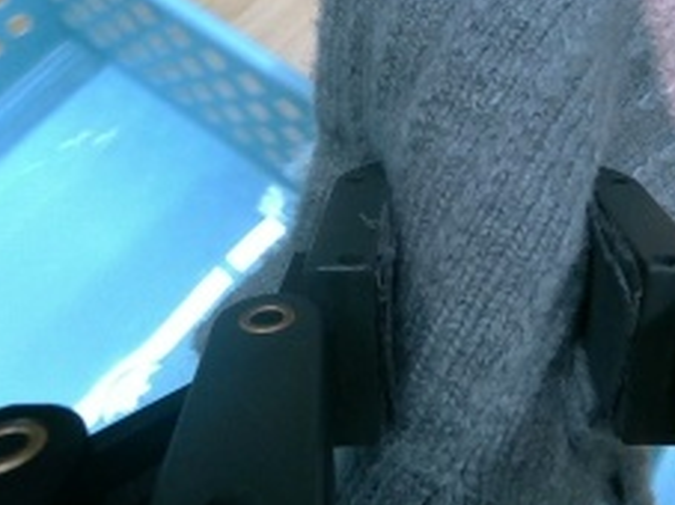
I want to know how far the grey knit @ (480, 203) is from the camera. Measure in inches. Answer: 3.4 inches
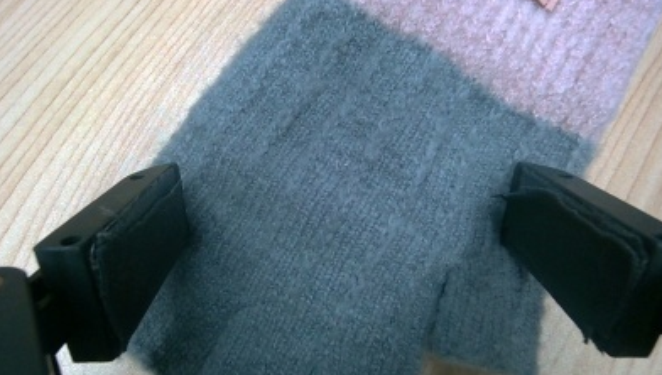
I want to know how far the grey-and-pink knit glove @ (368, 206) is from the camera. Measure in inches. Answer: 3.7 inches
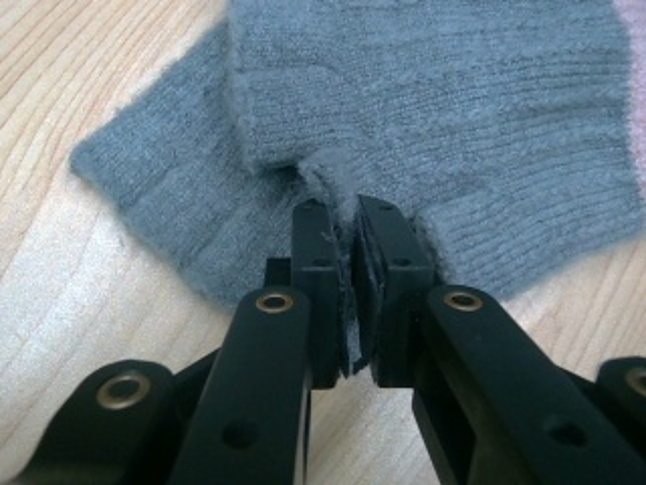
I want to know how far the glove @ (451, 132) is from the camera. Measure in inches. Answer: 4.8 inches
